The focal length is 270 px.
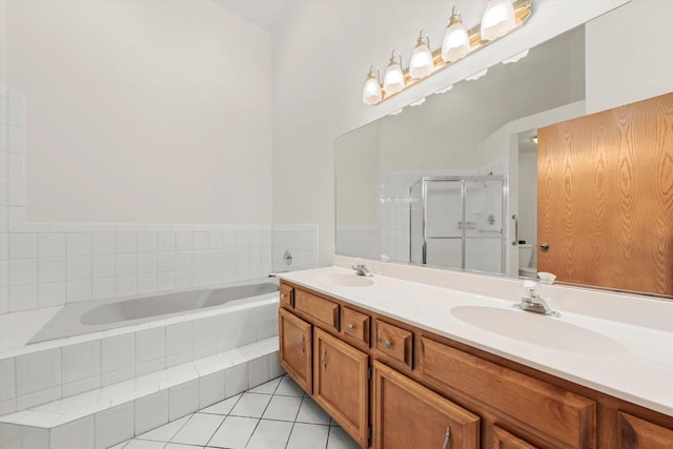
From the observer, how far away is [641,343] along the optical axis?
0.70 meters

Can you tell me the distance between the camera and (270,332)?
2.10 m

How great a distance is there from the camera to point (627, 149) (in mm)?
847

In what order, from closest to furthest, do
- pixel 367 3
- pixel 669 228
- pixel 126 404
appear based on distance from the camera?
1. pixel 669 228
2. pixel 126 404
3. pixel 367 3

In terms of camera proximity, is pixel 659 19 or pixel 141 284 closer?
pixel 659 19

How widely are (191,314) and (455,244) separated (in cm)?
169

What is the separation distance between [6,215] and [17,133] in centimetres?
56

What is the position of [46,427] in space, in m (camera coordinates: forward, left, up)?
(1.19, 1.25, -0.88)

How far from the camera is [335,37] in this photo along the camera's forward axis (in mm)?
2111

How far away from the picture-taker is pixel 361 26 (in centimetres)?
188

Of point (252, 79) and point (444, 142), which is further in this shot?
point (252, 79)

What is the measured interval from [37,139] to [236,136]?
1434mm

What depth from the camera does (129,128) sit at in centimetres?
226

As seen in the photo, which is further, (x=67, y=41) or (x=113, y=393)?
(x=67, y=41)

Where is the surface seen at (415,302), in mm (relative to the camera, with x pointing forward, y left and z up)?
(1113, -323, -316)

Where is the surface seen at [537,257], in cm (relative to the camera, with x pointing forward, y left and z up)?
(105, -77, -13)

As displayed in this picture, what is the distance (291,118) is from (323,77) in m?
0.57

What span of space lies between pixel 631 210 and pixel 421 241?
799 mm

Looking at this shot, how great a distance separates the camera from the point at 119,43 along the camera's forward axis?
87.3 inches

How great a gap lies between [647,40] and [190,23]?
10.3 feet

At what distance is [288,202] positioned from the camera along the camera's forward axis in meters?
2.76

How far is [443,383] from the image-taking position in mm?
829

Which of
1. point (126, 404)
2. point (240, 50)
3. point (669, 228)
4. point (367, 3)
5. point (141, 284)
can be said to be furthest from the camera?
point (240, 50)
